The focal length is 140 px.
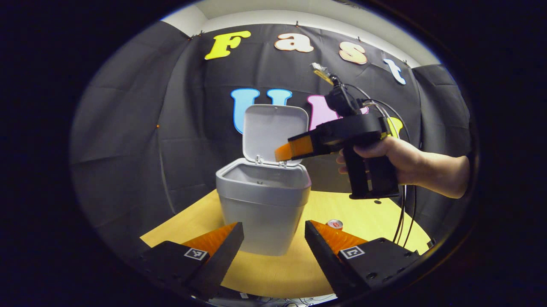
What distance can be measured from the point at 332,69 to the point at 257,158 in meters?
0.66

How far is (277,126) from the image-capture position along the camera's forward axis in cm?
38.6

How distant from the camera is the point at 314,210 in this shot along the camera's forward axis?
590 millimetres

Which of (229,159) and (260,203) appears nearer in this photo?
(260,203)

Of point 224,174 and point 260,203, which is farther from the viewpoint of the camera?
point 224,174

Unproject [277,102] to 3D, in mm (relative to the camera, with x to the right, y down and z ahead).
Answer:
(21, -319, 636)

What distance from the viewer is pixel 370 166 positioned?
0.15 metres

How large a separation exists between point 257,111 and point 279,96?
330 mm

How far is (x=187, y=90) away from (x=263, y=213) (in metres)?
0.88

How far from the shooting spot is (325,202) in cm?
66.4

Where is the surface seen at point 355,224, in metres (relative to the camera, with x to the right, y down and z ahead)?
(0.360, 0.332, 0.453)

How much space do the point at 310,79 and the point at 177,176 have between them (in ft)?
3.39

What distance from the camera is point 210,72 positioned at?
1.927 ft

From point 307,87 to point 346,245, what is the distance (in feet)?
2.35

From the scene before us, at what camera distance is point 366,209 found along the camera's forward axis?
0.56m

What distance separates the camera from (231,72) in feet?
1.92

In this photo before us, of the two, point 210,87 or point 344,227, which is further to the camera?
point 210,87

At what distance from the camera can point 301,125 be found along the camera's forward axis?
14.75 inches

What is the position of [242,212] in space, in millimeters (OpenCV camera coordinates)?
(-65, 131, 263)

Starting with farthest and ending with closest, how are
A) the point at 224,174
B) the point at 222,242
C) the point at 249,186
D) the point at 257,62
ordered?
the point at 257,62
the point at 224,174
the point at 249,186
the point at 222,242

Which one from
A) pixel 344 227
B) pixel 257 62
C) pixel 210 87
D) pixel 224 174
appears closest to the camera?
pixel 224 174

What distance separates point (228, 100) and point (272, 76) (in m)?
0.28

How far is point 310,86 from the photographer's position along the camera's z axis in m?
0.58
